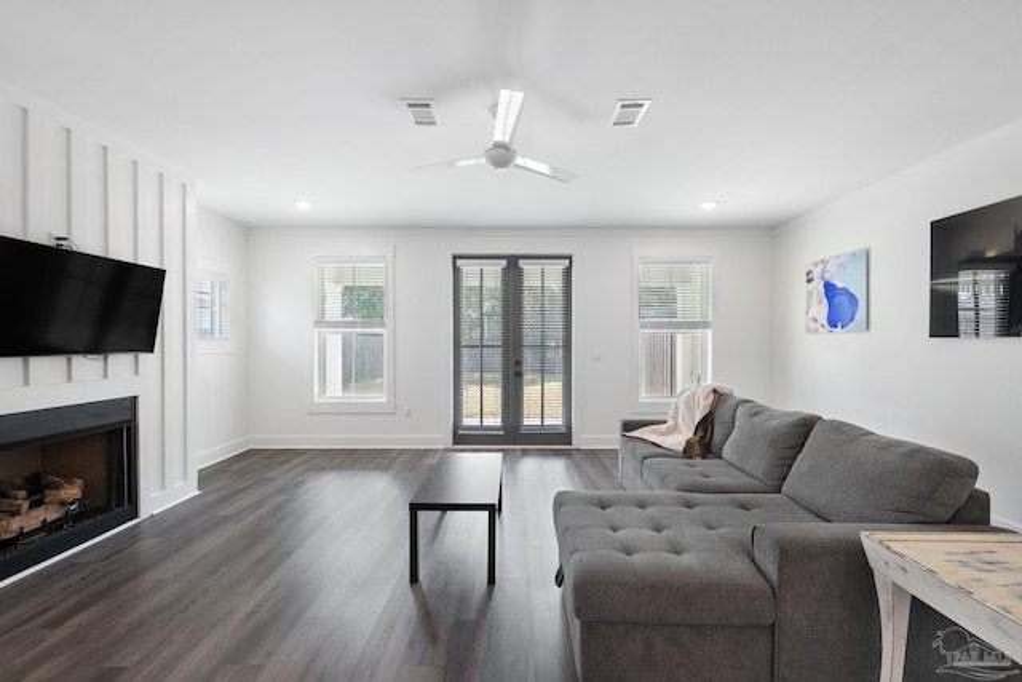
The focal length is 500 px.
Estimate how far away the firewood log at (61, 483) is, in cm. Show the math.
Edges: (44, 481), (84, 485)
Actual size ≈ 25.7 cm
Size in the image = √((84 - 44)² + (485 - 481)²) = 40 px
Distance = focal length · actual size / size in the image = 500 · 25.7 / 40 = 321.2 cm
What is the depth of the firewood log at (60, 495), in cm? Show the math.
Edges: (43, 495), (82, 495)
Actual size ≈ 24.4 cm
Size in the image = 82 - 43 = 39 px
Distance = focal length · actual size / size in the image = 500 · 24.4 / 39 = 312.8 cm
